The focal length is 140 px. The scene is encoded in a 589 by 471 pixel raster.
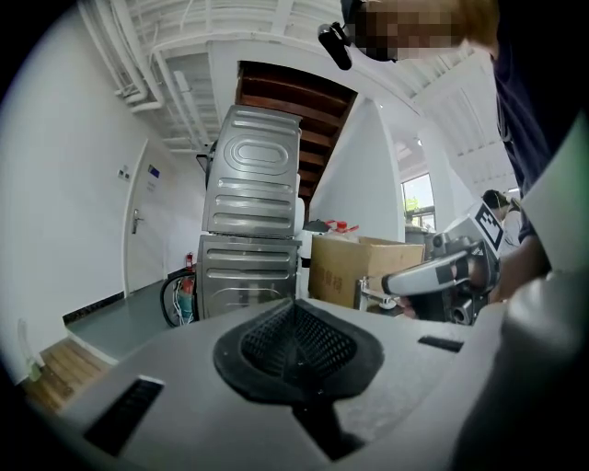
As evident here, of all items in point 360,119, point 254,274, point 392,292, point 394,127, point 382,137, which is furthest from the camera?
point 394,127

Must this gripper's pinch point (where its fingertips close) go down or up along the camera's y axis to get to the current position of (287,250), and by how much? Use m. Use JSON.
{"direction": "down", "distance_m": 0.042}

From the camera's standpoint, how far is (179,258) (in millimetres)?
2434

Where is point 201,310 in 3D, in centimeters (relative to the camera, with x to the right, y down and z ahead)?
(-47.9, 40.4, 58.3)

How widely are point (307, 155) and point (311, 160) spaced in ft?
0.267

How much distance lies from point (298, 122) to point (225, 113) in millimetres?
1255

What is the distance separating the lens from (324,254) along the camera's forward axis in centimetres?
86.5

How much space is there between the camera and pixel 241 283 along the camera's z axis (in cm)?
65.2

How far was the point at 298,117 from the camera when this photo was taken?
78.6 cm

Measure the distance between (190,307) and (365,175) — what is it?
2.111 m

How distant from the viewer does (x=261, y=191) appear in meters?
0.701

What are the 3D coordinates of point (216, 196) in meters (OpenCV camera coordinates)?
(-0.388, -0.183, 0.634)

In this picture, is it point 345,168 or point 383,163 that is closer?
point 383,163

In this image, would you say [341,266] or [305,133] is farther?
[305,133]

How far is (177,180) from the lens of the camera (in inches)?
82.80

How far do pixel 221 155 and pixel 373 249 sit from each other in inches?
34.78

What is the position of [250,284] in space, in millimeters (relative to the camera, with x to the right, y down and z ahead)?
(-219, 266, 664)

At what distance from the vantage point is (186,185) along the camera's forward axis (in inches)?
94.68

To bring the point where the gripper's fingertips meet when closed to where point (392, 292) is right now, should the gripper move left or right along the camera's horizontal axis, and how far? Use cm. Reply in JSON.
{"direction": "right", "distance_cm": 10.1}

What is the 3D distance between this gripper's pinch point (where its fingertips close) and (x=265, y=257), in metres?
0.606

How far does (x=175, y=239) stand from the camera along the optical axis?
2264 mm

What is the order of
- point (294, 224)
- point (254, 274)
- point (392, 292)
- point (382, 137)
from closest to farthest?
point (392, 292) < point (254, 274) < point (294, 224) < point (382, 137)

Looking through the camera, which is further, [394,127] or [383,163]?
[394,127]

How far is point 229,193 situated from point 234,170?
0.130 m

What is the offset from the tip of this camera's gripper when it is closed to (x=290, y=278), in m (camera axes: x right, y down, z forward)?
(-0.027, 0.192, 0.612)

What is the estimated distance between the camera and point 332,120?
1377 mm

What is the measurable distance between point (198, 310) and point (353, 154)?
6.562 ft
